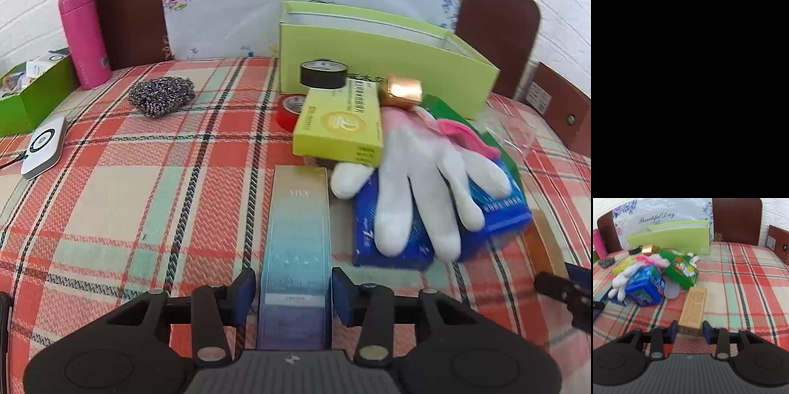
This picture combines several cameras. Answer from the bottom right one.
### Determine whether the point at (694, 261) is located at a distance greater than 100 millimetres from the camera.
Yes.

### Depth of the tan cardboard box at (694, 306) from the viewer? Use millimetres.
169

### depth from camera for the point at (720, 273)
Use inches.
10.5

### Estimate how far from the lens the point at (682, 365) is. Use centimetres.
4.9

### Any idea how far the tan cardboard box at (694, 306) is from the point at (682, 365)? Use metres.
0.123

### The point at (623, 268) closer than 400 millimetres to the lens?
Yes.

